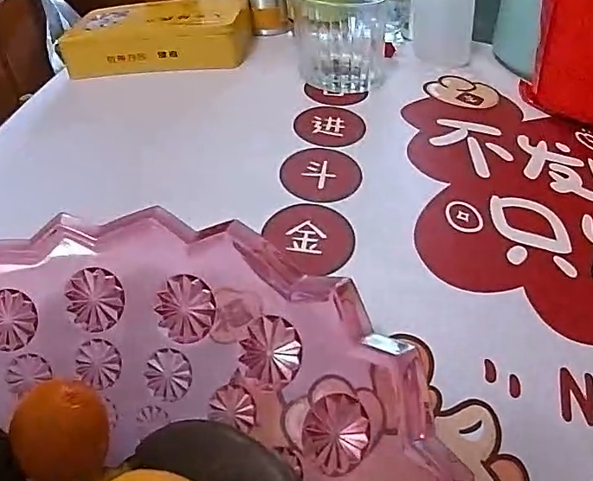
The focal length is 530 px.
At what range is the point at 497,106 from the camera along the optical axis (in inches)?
18.46

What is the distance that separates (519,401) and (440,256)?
101mm

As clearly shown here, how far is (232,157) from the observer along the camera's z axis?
0.388 m

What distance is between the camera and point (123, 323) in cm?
22.7

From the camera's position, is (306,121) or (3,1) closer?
(306,121)

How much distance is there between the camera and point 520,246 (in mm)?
327

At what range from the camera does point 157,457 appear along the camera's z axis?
0.186 meters

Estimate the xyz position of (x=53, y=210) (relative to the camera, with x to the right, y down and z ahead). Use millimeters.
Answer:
(-169, -28, 350)

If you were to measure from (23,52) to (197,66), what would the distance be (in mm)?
1341

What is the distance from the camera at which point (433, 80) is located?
498mm

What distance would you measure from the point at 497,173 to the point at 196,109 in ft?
0.814

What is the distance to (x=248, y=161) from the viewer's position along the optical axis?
1.257ft

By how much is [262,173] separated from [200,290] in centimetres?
16.7

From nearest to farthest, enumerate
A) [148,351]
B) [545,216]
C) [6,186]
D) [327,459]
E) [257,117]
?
[327,459] → [148,351] → [545,216] → [6,186] → [257,117]

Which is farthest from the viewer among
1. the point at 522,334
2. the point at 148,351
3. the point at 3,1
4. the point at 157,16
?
the point at 3,1

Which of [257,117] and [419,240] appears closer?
[419,240]

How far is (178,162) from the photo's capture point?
386mm

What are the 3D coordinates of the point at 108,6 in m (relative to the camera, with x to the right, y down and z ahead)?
(-0.677, -1.009, 1.946)

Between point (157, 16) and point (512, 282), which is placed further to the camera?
point (157, 16)

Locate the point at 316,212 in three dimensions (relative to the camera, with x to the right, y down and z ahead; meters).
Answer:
(0.013, -0.018, 0.341)

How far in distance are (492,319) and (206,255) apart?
0.532 feet

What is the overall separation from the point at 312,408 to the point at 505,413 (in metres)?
0.111

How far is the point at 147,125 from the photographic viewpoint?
0.430 metres
